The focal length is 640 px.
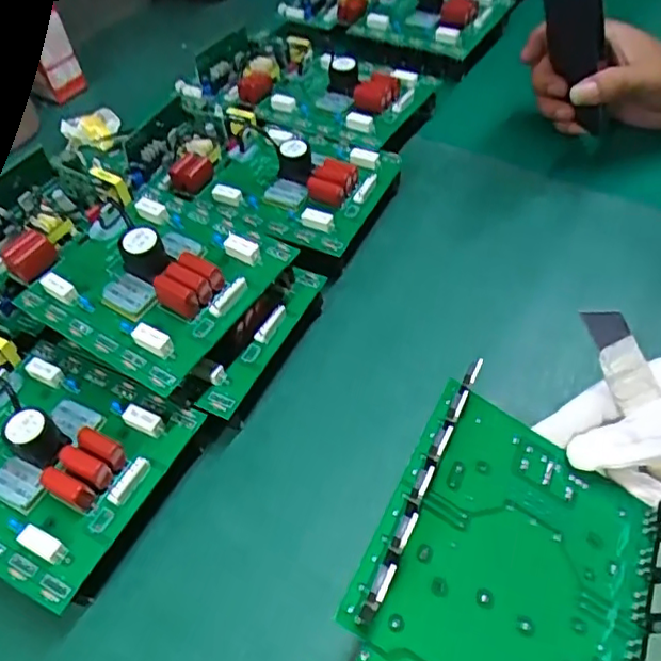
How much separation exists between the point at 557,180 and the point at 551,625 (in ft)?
1.223

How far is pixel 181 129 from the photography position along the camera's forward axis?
54.2cm

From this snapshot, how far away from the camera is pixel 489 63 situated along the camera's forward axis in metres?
0.539

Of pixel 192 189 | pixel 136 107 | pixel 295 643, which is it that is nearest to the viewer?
pixel 295 643

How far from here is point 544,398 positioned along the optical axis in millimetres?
406

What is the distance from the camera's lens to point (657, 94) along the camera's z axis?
20.35 inches

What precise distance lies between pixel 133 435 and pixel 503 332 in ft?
0.828

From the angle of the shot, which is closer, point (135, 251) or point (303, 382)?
point (135, 251)

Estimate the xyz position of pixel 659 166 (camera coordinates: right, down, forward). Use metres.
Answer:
(0.276, -0.138, 0.540)

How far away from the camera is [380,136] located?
52.9 centimetres

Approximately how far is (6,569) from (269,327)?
0.194m

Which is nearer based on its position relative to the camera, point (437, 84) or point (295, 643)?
point (295, 643)

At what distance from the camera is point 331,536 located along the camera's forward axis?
35.5 cm

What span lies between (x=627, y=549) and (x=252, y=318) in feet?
0.798

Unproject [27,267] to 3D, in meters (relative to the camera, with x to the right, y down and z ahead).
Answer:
(-0.191, -0.040, 0.404)

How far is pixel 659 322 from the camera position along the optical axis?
0.576m

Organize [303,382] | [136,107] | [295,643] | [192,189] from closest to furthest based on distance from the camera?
[295,643]
[303,382]
[192,189]
[136,107]

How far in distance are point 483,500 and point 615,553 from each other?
0.067m

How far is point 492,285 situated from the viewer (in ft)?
1.548

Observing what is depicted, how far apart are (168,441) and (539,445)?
20.3 cm

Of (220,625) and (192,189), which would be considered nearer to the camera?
(220,625)

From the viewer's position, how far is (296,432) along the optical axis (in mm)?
396

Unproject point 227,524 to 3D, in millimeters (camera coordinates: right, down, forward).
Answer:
(-58, 109, 360)
